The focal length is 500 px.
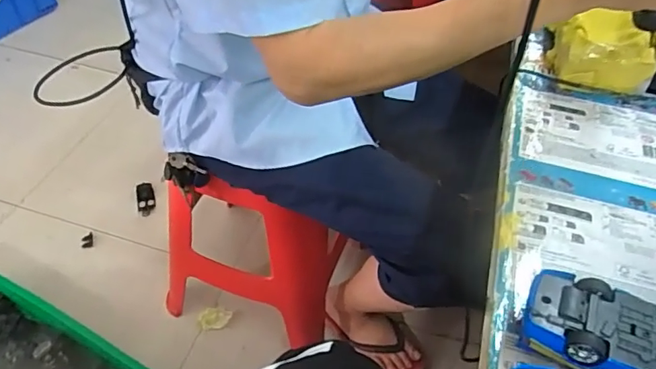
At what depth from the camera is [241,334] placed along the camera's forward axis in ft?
3.625

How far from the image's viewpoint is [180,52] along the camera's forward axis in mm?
599

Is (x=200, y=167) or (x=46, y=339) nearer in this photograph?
(x=200, y=167)

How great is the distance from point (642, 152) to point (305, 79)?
0.312 m

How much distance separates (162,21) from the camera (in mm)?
596

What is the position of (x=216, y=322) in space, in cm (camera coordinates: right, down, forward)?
(-24.2, 30.0, 108.4)

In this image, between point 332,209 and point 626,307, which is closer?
point 626,307

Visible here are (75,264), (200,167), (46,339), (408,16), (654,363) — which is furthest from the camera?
(75,264)

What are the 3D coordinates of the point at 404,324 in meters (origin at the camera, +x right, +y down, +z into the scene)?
(0.167, 0.306, 1.096)

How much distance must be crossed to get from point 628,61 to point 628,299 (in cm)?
28.4

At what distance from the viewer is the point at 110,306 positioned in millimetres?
1111

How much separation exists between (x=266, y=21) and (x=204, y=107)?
9.82 inches

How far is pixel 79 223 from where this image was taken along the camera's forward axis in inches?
49.21

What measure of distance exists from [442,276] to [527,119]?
25.8 centimetres

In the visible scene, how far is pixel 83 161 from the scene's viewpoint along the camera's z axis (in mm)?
1384

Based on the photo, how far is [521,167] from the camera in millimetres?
430

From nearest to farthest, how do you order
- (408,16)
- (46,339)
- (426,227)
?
1. (408,16)
2. (426,227)
3. (46,339)

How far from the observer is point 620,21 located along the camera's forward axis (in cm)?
54.9

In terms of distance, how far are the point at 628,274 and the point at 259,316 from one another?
90.7 cm

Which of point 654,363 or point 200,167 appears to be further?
point 200,167

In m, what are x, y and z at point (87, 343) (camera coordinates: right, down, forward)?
(-0.483, 0.320, 1.002)

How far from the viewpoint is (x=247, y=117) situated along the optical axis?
64.7cm
